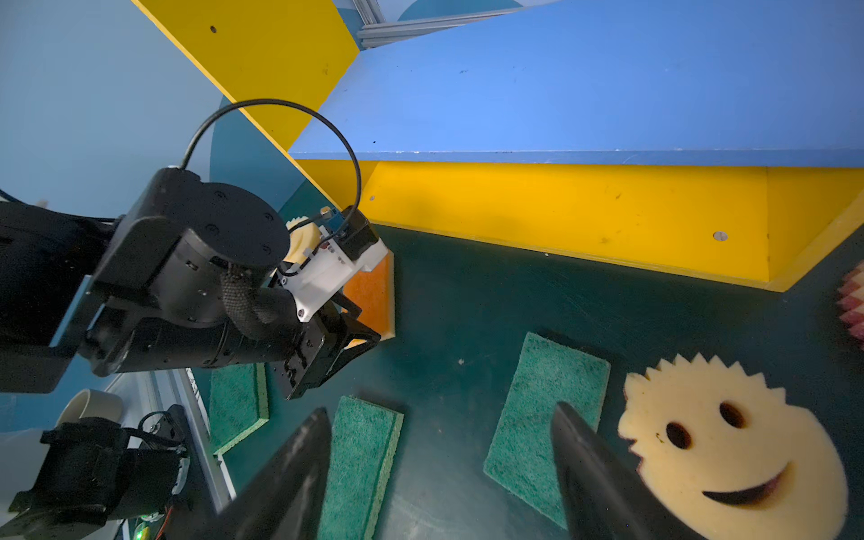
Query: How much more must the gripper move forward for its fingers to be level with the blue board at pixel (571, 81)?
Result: About 214 millimetres.
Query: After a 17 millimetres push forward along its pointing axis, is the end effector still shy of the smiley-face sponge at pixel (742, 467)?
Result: Yes.
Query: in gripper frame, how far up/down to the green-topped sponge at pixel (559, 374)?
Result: Down by 118 millimetres.
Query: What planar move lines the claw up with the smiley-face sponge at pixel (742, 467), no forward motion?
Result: Right by 184 millimetres, down by 104 millimetres.
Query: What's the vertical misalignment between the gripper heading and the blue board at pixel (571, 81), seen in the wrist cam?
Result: Up by 88 millimetres.
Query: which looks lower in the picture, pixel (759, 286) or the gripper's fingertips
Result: The gripper's fingertips.
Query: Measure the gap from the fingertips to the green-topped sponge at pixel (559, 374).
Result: About 200 millimetres.
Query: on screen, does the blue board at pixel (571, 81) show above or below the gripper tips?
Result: Above.
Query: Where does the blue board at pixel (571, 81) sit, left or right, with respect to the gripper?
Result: Right.
